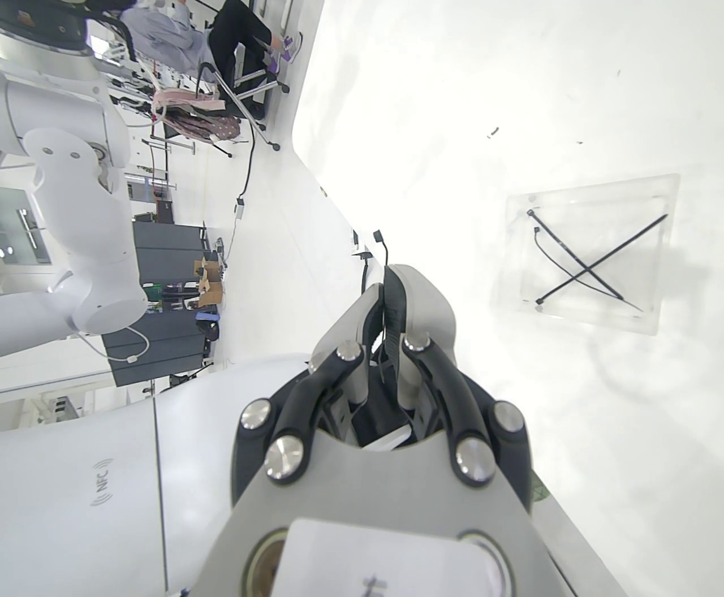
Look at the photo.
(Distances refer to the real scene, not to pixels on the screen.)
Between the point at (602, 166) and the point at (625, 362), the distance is 15 centimeters.
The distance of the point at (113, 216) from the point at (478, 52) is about 51 centimeters.
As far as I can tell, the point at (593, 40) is 19 centimeters from the camera.
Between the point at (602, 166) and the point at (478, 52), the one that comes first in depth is the point at (602, 166).
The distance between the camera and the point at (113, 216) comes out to 35 centimeters.
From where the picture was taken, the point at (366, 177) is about 39 centimeters away.
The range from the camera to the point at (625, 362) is 18 centimeters.
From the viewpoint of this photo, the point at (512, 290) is 24 centimeters away.
